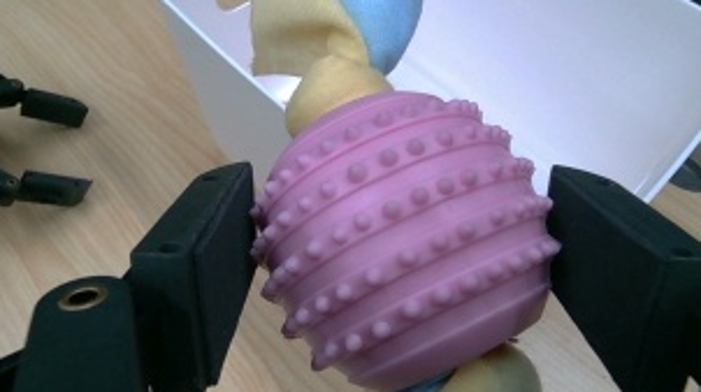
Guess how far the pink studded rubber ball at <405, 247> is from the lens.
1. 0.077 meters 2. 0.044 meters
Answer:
1. 0.077 meters
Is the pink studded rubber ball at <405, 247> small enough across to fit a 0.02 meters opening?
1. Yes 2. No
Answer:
2. No
